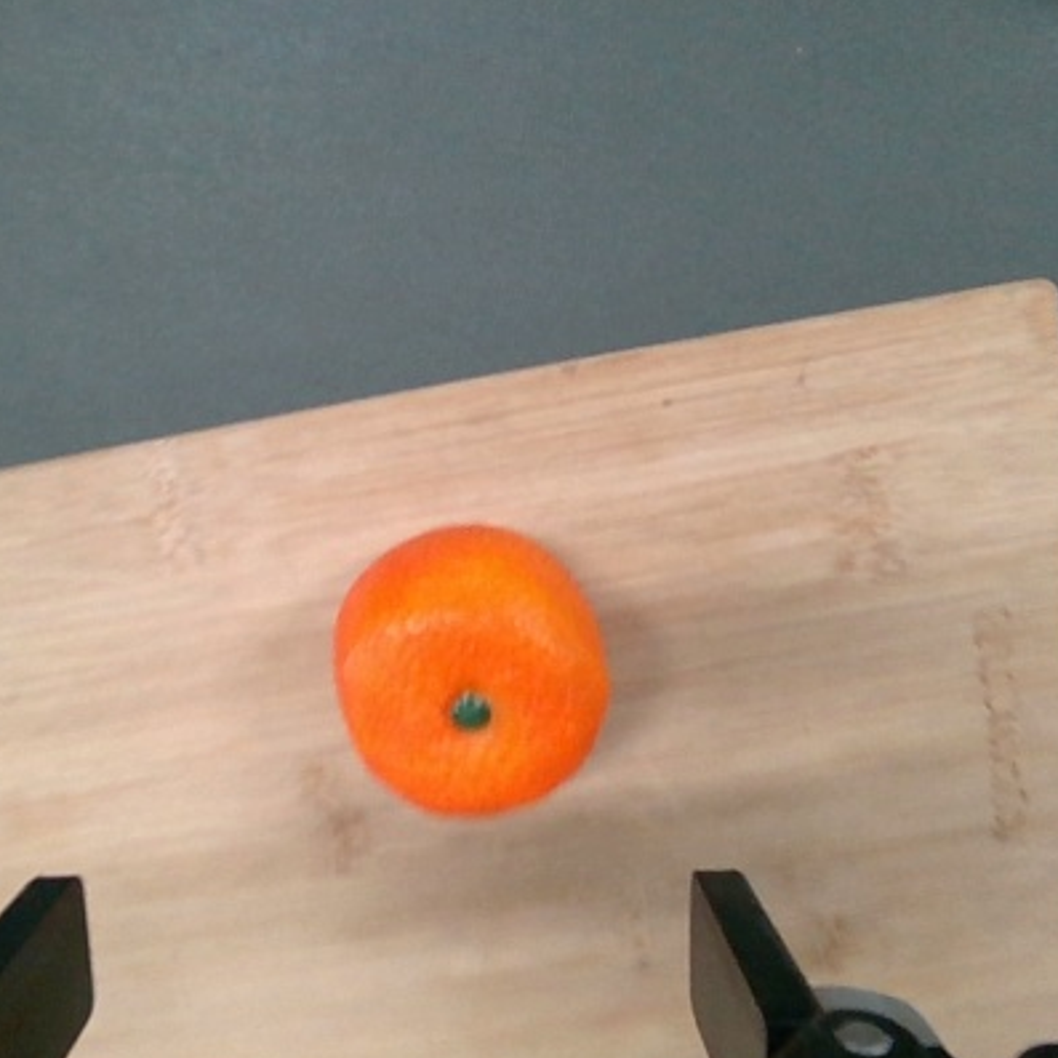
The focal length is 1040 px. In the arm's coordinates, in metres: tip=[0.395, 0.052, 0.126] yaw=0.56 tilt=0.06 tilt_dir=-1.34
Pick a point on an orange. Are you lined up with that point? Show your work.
Orange: at (470, 670)
Going straight down, the gripper lands at: (419, 778)
Error right in the picture: about 0.012 m
Error up in the picture: about 0.025 m
Picture right, in the arm's axes = (cos(yaw), sin(yaw)) = (cos(0.56), sin(0.56)) = (0.847, 0.531)
Picture up, in the arm's axes = (-sin(yaw), cos(yaw)) = (-0.531, 0.847)
Move = error right * picture right + error up * picture up = 0.012 * (0.847, 0.531) + 0.025 * (-0.531, 0.847) = (-0.003, 0.028) m
Goal = tip + move = (0.395, 0.052) + (-0.003, 0.028) = (0.392, 0.080) m
Length of the move = sqrt((-0.003)^2 + 0.028^2) = 0.028 m
Lined up (within 0.02 m)? 0.028 >= 0.02, so no
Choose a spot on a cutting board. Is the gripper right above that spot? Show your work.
Cutting board: at (814, 518)
Going straight down, the gripper lands at: (419, 778)
Error right in the picture: about 0.104 m
Error up in the picture: about 0.051 m
Picture right, in the arm's axes = (cos(yaw), sin(yaw)) = (cos(0.56), sin(0.56)) = (0.847, 0.531)
Picture up, in the arm's axes = (-sin(yaw), cos(yaw)) = (-0.531, 0.847)
Move = error right * picture right + error up * picture up = 0.104 * (0.847, 0.531) + 0.051 * (-0.531, 0.847) = (0.061, 0.098) m
Goal = tip + move = (0.395, 0.052) + (0.061, 0.098) = (0.456, 0.150) m
Length of the move = sqrt(0.061^2 + 0.098^2) = 0.115 m
Lined up (within 0.02 m)? 0.115 >= 0.02, so no
